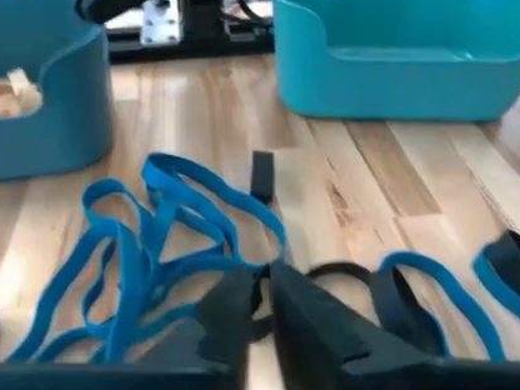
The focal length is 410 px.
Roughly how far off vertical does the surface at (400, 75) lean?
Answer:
8°
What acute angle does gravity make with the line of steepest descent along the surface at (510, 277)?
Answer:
22°
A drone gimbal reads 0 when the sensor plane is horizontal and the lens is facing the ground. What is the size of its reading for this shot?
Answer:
46°
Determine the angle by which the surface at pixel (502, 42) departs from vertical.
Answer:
1°
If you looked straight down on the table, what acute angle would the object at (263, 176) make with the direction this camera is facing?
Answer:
1°
